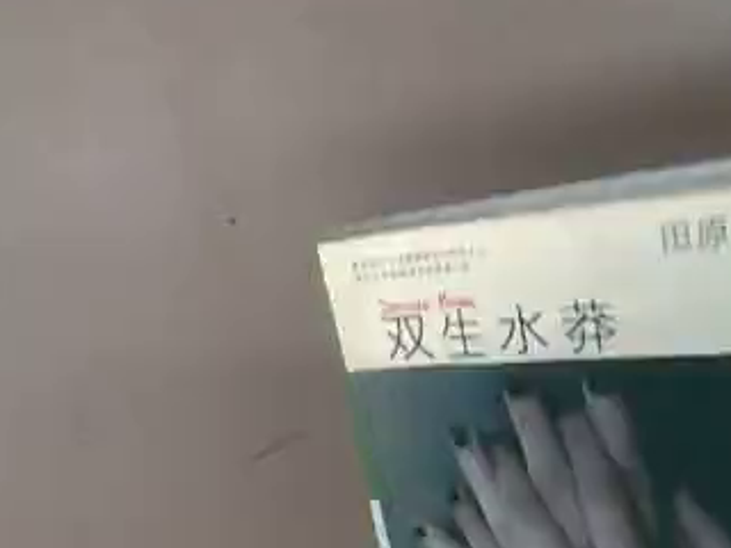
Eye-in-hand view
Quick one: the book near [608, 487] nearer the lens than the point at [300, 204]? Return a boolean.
True
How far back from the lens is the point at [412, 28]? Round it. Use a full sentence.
In this image, the depth of the point at [412, 28] is roughly 14 inches.
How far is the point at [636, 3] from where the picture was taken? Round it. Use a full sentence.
The estimated depth of the point at [636, 3] from the camera is 13 inches.
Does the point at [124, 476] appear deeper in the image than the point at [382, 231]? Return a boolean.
True
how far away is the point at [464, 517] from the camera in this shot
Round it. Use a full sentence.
Looking through the camera, the point at [464, 517] is about 13 inches away.
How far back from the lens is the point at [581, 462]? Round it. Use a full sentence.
Along the camera's viewing axis, the point at [581, 462] is 12 inches out.
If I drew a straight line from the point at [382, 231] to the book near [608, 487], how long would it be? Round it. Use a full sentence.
In the real scene, the point at [382, 231] and the book near [608, 487] are separated by 5 inches, point to point.
